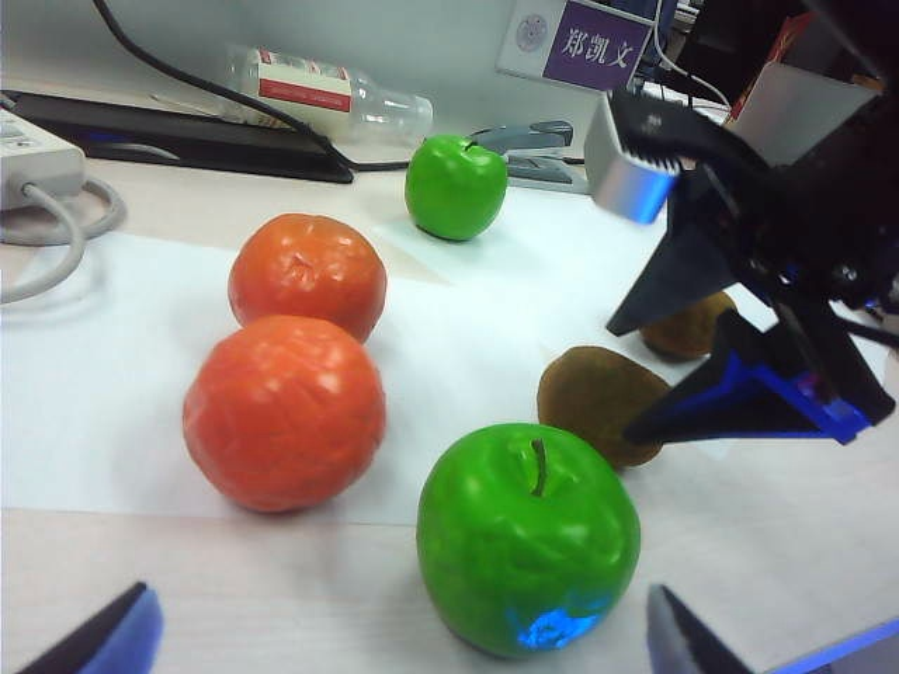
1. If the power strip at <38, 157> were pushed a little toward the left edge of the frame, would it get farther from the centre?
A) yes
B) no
A
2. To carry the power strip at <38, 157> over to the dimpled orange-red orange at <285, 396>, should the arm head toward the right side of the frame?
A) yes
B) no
A
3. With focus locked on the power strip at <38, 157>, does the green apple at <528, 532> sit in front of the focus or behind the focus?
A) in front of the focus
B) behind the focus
A
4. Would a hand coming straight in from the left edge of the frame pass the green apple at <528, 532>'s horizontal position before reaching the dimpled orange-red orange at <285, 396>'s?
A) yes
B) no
B
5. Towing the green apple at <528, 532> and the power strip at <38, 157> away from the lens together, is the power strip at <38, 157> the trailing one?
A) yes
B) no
B
